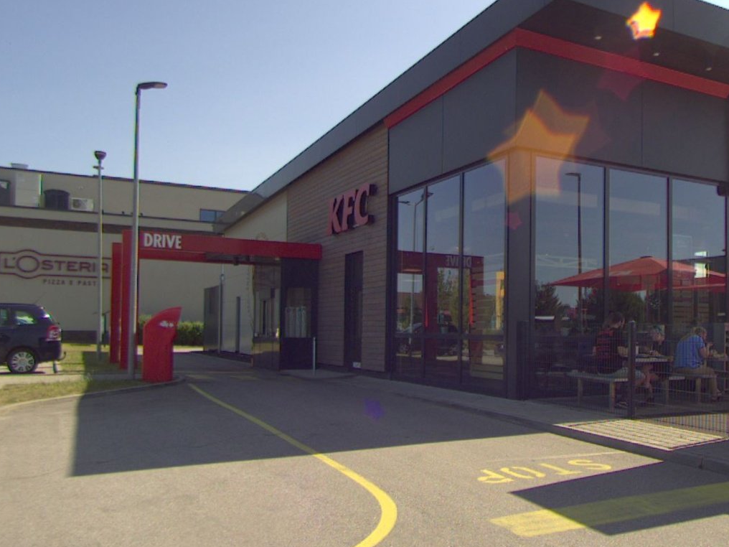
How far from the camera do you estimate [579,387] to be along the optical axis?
12151mm

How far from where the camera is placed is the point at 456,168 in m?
13.5

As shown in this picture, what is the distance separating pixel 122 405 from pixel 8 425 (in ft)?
6.21

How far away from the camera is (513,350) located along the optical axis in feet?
38.2

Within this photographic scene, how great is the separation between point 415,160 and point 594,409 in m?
7.07

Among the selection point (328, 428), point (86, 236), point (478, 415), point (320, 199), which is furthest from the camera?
point (86, 236)

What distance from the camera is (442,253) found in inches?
868

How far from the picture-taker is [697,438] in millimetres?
7303

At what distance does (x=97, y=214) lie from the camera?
4134 cm

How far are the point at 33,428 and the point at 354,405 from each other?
417 centimetres

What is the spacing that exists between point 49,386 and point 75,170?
3465 cm

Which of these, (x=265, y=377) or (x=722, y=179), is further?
(x=265, y=377)

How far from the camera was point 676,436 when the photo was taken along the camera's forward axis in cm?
751

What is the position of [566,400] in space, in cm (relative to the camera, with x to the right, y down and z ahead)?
(315, 189, 1067)

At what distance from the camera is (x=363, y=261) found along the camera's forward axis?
1730 centimetres

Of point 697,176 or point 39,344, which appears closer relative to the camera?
point 697,176

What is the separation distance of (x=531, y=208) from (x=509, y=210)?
377mm

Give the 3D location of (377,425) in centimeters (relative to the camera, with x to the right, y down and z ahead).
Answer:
(17, 186, 898)

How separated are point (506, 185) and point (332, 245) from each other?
8091 millimetres

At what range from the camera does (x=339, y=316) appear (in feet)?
61.1

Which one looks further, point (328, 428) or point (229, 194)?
point (229, 194)

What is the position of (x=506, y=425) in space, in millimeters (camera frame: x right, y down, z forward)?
(1820, 1870, 8856)

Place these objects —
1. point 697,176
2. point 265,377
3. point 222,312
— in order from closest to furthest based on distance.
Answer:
1. point 697,176
2. point 265,377
3. point 222,312
